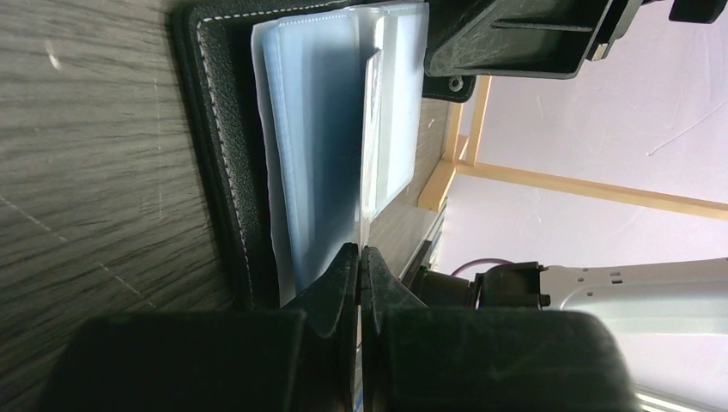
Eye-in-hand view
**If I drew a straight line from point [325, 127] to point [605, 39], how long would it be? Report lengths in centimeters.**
15.9 cm

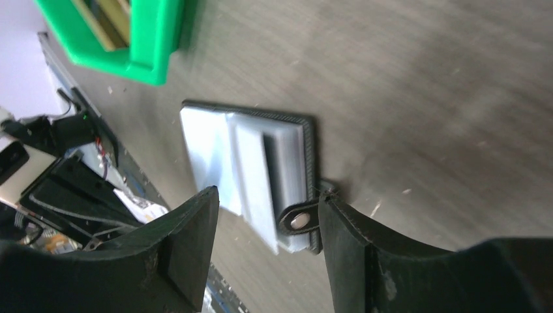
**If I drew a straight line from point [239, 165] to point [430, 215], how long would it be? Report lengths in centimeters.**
12.9 cm

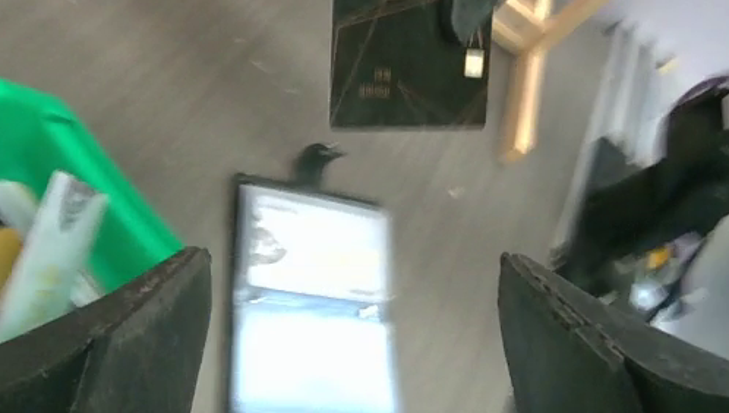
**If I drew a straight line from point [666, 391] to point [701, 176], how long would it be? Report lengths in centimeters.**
42.6 cm

